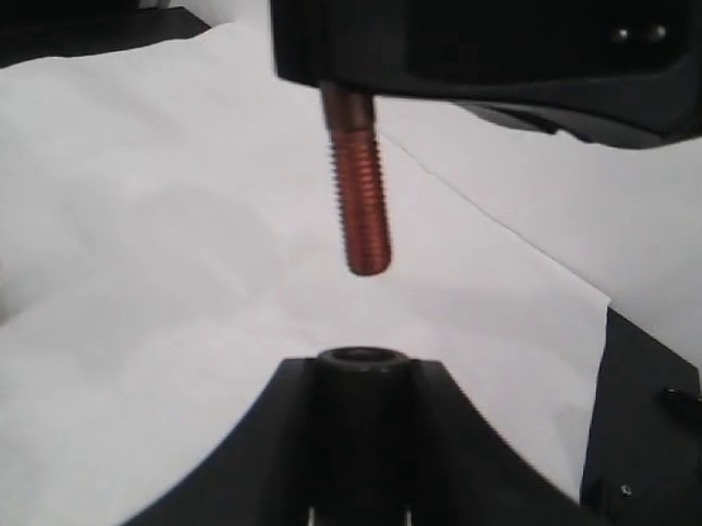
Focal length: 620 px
Distance (point [553, 144], the upright sleeve near [359, 469]) ... 62.0 cm.
front-most of the upright sleeve near [359, 469], point [81, 122] ... The upright sleeve near [359, 469].
point [650, 440] depth (from camera) ... 57.1 cm.
measured depth of point [166, 119] ... 58.4 cm.
closer: point [491, 362] or point [678, 296] ... Point [491, 362].
point [671, 85] or point [553, 144] in front ... Point [671, 85].
